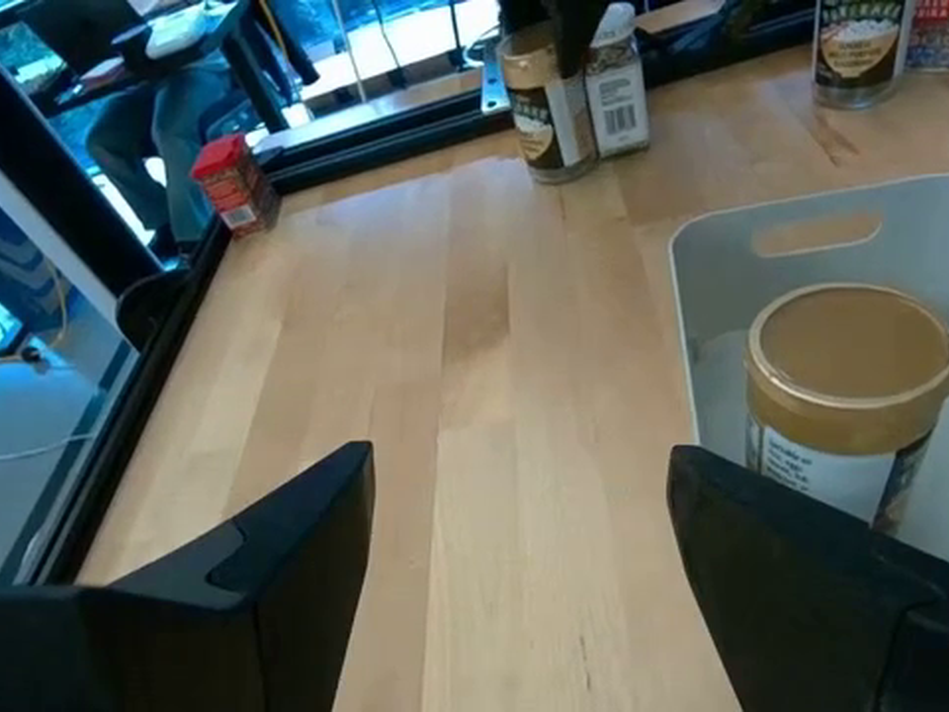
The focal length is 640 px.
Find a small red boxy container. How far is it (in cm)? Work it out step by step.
Position in the image: (240, 194)
Opposite edges: (210, 142), (260, 230)
Apparent span = √((260 - 210)² + (230 - 142)²) = 101 px
True span ≈ 9.6 cm
Depth = focal length · true span / apparent span = 640 · 9.6 / 101 = 60.8 cm
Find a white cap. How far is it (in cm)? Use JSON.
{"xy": [613, 30], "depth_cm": 45.7}
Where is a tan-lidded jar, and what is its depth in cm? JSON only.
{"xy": [851, 355], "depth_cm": 20.2}
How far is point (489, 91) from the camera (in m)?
0.637
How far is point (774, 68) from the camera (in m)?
0.543
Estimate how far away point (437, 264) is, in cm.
50.3
